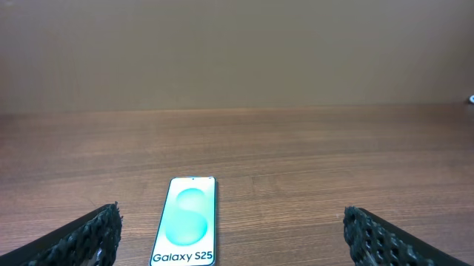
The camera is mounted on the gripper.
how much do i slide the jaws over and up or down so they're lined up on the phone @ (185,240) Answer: 6.0cm left / 16.2cm down
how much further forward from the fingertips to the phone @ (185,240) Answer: 12.4cm
